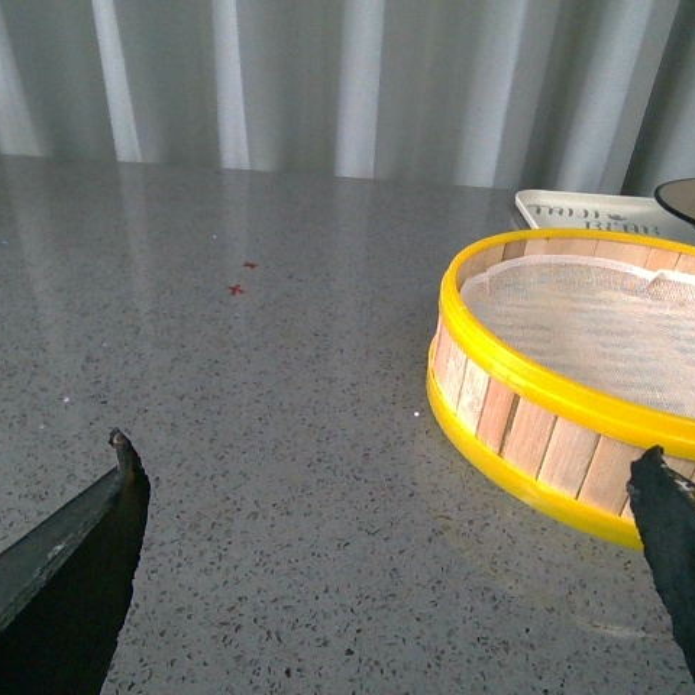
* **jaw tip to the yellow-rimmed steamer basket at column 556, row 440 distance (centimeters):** 16.3
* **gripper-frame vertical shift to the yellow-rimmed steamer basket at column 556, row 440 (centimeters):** down: 8.1
